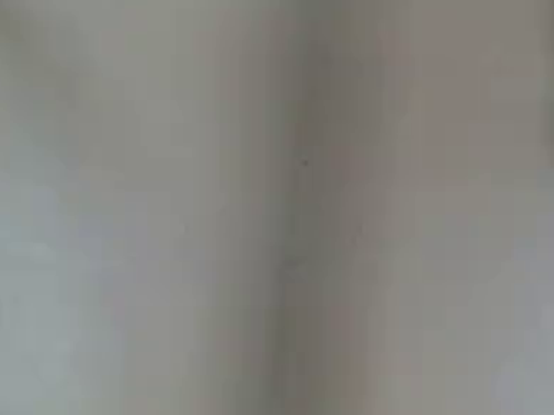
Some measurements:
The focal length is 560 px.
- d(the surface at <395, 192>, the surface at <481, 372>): 22.6 centimeters
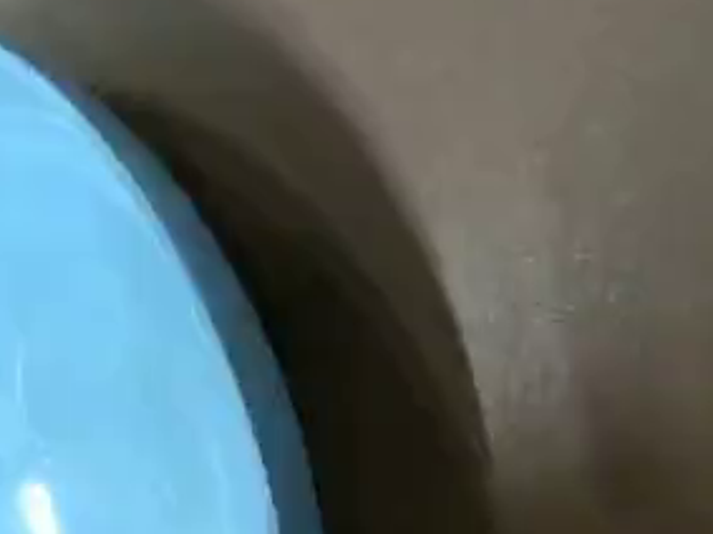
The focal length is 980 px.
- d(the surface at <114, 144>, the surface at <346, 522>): 7.4 centimeters
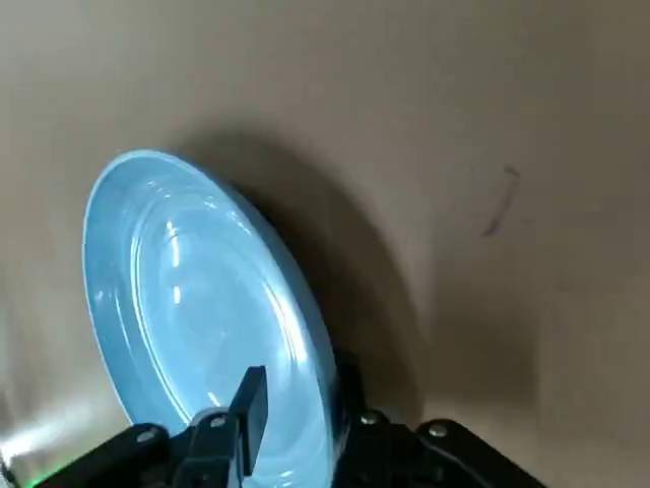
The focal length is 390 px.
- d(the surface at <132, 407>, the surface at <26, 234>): 23.5 centimeters
